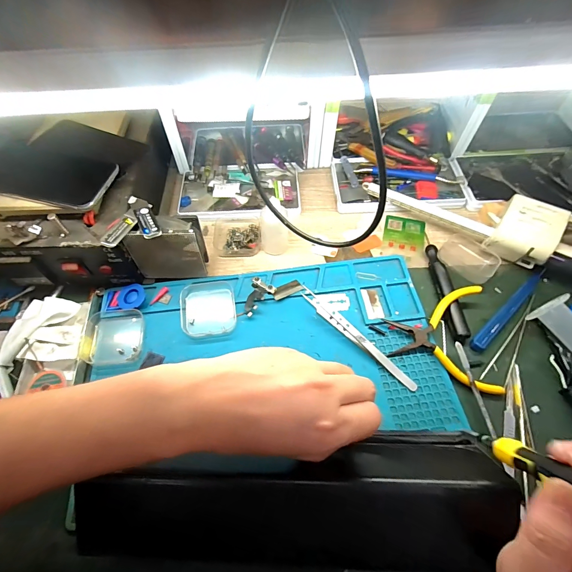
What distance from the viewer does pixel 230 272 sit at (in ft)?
1.332

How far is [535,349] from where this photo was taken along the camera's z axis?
35.3cm

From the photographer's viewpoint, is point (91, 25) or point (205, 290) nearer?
point (205, 290)

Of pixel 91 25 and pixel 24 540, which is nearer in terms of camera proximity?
pixel 24 540

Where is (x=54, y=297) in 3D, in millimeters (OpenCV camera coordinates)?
(-285, 14, 361)

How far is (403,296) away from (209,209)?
29.4 cm

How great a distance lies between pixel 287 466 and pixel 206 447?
0.282 feet

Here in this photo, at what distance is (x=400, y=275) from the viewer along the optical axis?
39.6 cm

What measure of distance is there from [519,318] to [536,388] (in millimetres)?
77

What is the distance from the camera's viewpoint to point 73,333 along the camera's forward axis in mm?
347

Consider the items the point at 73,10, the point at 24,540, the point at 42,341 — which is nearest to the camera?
the point at 24,540

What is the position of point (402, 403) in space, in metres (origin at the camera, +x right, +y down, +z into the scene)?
(0.117, 0.119, 0.320)

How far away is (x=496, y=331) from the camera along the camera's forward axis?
14.05 inches

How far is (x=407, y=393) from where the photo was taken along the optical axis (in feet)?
1.063

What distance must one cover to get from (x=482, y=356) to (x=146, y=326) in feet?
1.232

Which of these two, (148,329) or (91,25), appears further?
(91,25)

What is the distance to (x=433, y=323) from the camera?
352 mm

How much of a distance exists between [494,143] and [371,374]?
0.444 metres

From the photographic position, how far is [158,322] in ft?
1.179

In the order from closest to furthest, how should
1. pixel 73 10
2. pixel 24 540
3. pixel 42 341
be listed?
pixel 24 540
pixel 42 341
pixel 73 10

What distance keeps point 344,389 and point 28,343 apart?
1.114 ft

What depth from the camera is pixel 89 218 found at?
1.057 ft

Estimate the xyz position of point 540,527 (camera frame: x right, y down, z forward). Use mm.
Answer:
(127, 122, 162)
